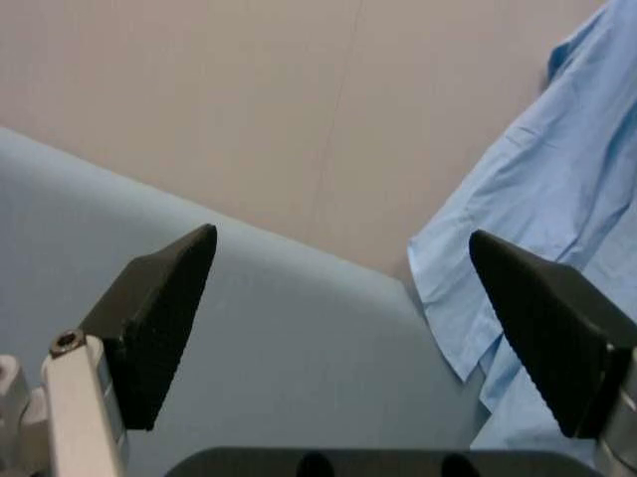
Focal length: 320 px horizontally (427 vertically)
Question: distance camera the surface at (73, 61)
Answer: 60.1 centimetres

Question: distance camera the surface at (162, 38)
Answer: 60.5 centimetres

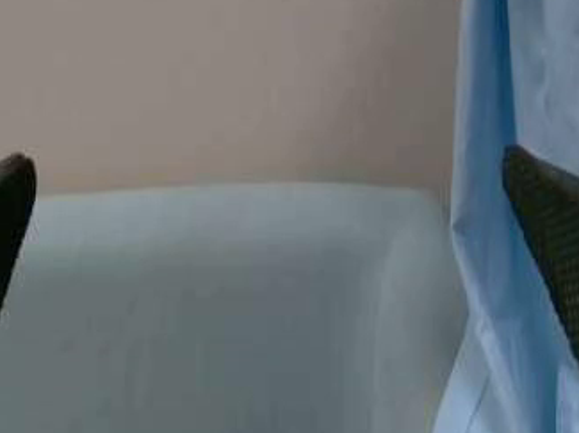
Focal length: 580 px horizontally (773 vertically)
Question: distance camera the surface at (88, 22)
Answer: 68.2 centimetres

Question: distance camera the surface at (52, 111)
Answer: 70.0 centimetres

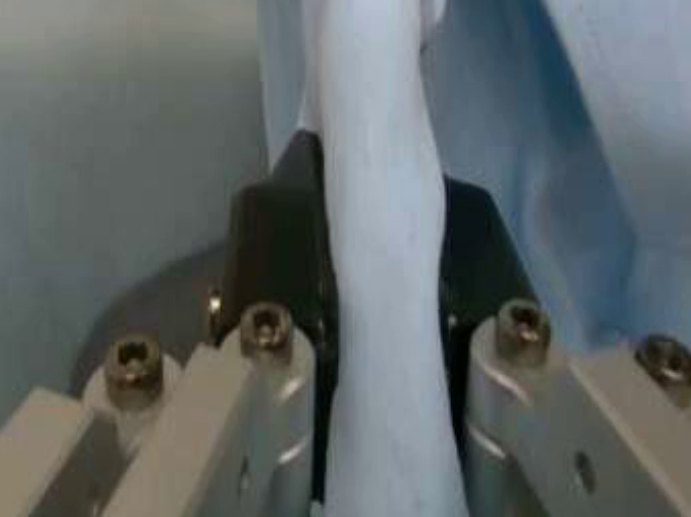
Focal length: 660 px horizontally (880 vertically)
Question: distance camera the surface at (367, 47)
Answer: 11.7 centimetres

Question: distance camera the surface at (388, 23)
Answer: 11.9 centimetres

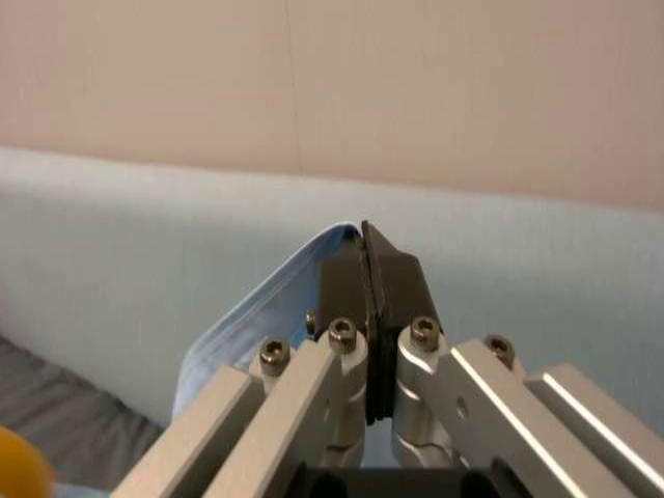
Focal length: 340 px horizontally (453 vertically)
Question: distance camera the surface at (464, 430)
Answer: 7.7 centimetres

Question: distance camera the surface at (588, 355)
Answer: 34.0 centimetres

